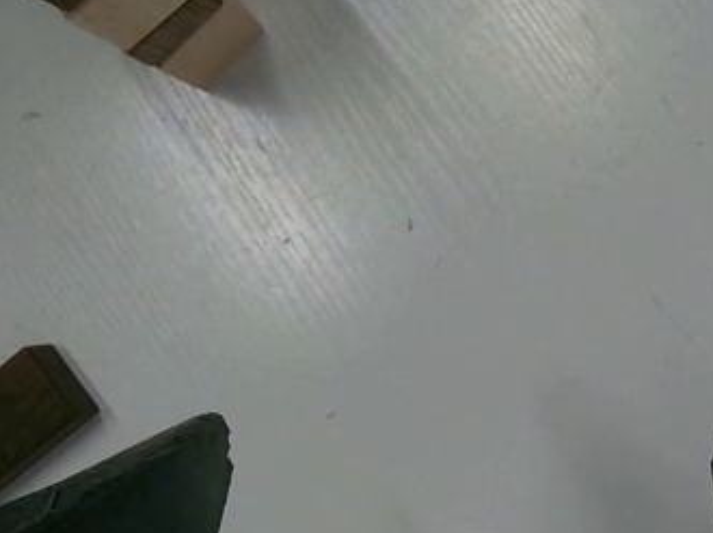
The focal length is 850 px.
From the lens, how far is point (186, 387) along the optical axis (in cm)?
29.9

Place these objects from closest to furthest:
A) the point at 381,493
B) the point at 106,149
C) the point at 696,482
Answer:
the point at 696,482
the point at 381,493
the point at 106,149

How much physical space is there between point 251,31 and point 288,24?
12mm

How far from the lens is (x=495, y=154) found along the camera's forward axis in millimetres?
272

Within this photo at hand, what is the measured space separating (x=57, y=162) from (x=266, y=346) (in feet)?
0.316

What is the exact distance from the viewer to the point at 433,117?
27.8cm

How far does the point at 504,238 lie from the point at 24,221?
0.545 feet

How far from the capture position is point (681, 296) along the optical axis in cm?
25.5

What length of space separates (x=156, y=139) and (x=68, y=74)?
0.039 meters

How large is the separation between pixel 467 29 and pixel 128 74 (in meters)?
0.116

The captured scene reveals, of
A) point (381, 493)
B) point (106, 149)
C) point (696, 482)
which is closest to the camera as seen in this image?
point (696, 482)

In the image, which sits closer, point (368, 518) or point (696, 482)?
point (696, 482)

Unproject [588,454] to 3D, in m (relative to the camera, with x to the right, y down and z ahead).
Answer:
(0.074, 0.060, 0.262)

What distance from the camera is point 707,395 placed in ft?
0.828

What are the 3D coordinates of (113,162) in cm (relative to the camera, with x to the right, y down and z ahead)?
(-8.1, -3.4, 30.7)

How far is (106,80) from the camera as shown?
1.012ft

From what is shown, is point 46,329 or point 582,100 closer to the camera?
point 582,100

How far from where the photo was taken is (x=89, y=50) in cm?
31.0

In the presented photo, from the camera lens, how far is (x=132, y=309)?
30.5 cm

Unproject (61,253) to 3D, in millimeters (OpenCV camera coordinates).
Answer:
(-99, -4, 312)

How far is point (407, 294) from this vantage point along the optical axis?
279mm

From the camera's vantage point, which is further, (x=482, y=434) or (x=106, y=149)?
(x=106, y=149)

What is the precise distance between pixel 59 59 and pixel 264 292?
107 mm
